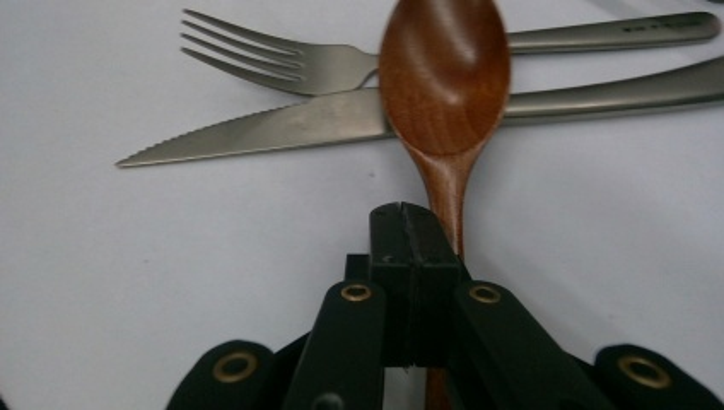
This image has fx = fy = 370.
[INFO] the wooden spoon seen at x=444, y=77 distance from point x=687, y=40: 10 cm
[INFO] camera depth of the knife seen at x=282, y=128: 13 cm
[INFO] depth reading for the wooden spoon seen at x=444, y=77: 12 cm
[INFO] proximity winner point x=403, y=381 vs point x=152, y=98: point x=403, y=381
